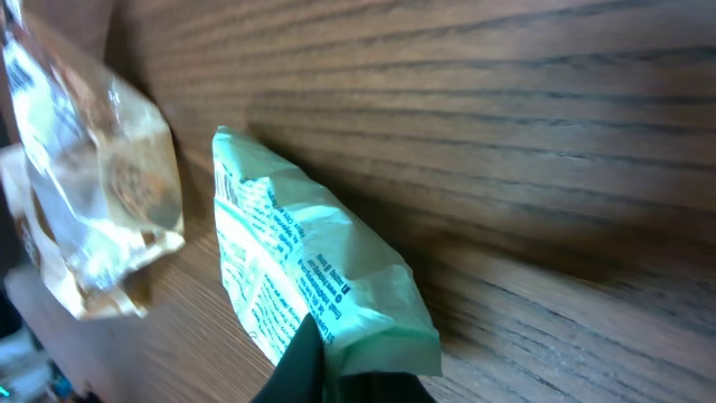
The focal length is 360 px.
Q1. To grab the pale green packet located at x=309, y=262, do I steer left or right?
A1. Left

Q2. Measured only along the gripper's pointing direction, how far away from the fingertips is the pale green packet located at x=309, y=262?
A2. Roughly 6 millimeters

